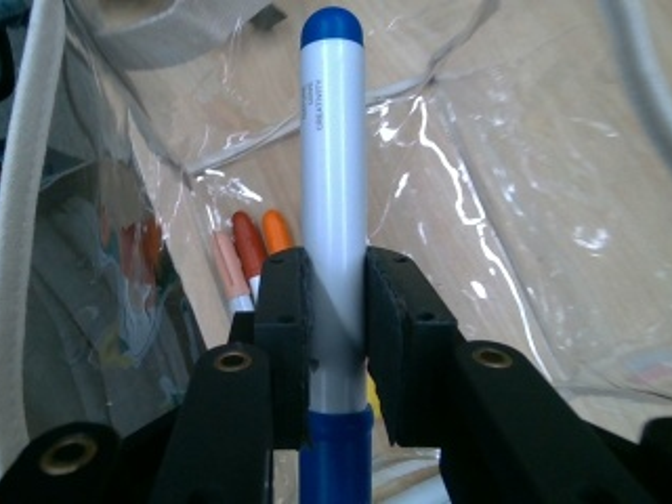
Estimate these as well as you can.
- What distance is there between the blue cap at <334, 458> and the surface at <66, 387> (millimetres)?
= 253
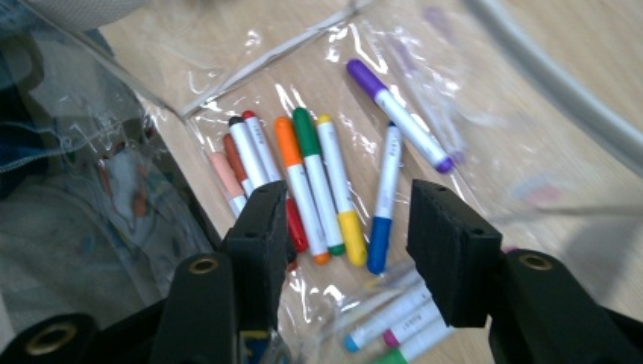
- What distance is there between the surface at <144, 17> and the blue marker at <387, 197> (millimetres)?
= 300
